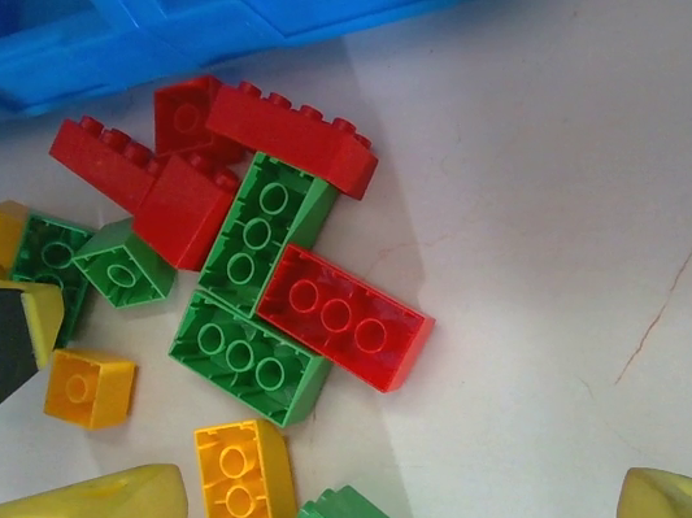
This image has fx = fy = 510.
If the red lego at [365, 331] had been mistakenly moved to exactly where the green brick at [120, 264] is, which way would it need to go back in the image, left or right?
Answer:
right
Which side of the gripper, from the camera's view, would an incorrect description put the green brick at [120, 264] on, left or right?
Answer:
right
